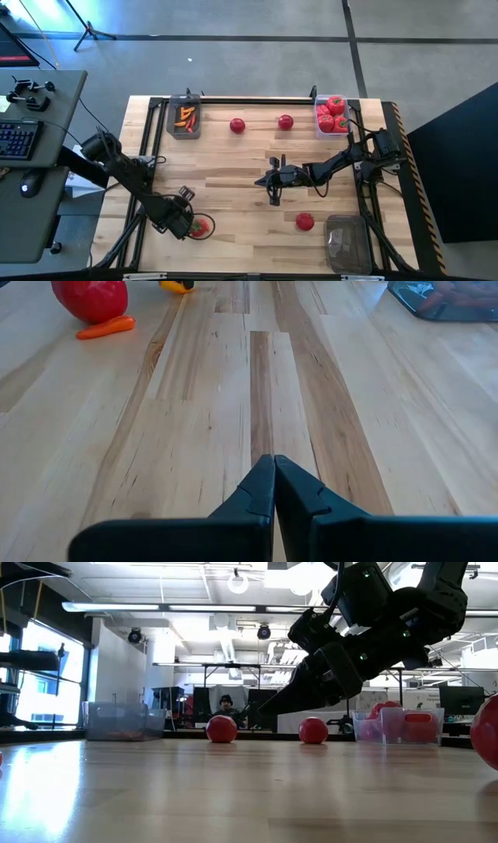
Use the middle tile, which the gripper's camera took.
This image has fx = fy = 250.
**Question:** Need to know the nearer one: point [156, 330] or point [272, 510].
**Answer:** point [272, 510]

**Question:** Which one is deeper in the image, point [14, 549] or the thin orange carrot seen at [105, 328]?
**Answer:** thin orange carrot seen at [105, 328]

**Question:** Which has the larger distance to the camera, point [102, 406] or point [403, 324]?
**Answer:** point [403, 324]

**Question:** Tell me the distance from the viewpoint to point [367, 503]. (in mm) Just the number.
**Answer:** 157

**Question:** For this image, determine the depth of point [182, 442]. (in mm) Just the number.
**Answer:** 178

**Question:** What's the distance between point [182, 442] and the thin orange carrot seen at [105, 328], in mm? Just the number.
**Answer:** 167

